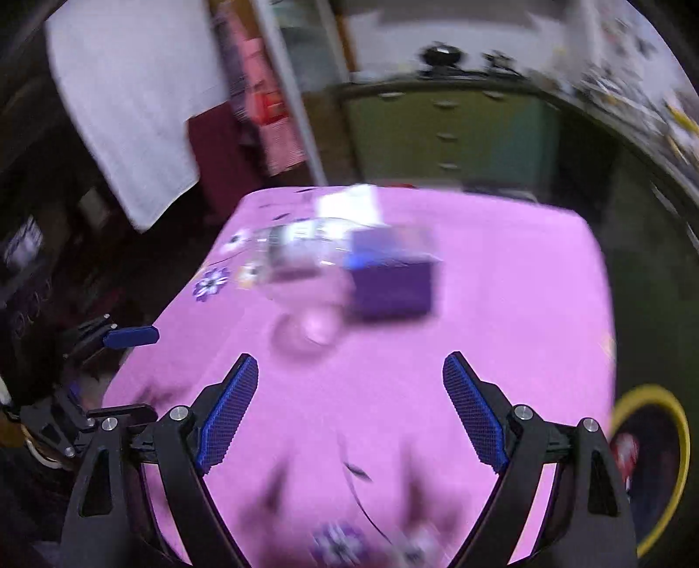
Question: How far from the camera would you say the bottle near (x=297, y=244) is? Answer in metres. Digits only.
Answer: 0.311

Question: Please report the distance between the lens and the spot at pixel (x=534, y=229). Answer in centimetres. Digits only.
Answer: 28.0

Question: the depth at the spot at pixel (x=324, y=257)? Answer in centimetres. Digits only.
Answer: 31.9

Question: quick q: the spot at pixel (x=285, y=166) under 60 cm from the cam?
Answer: No

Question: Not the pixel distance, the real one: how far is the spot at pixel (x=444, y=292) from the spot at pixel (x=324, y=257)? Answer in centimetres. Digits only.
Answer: 14.4

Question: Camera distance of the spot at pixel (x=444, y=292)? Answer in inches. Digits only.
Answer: 10.5

